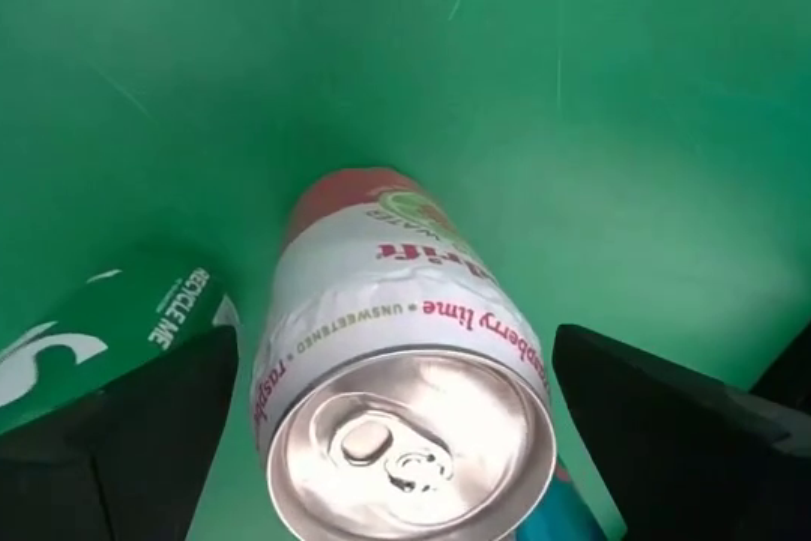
[request] If the camera were pointing due north, would the green Sprite can located at [108, 349] be west or east of the white-and-pink can located at [400, 325]?
[reply] West
[request] Which image half, right or left, should the arm drop a lid in so it shares a side with the green Sprite can located at [108, 349]?
[reply] Left
